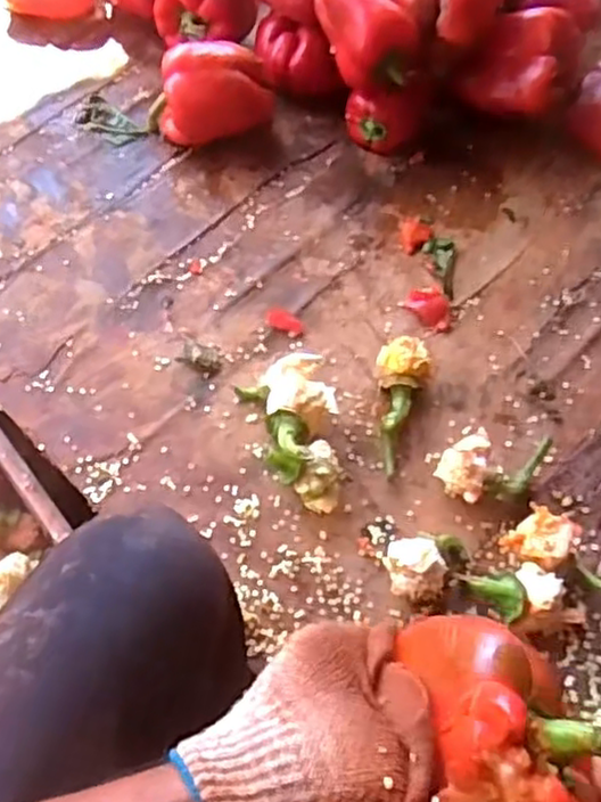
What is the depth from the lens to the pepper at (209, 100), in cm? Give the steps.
Opposite edges: (160, 97), (275, 97)
Real span across the view ≈ 10.6 cm
Apparent span = 275 − 160 = 115 px
Focal length ≈ 780 px
Distance = focal length × real span / apparent span = 780 × 10.6 / 115 = 71.9 cm
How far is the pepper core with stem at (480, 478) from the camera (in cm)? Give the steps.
Opposite edges: (437, 462), (536, 472)
Real span across the view ≈ 7.4 cm
Apparent span = √((536 − 437)² + (472 − 462)²) = 100 px
Distance = focal length × real span / apparent span = 780 × 7.4 / 100 = 57.7 cm
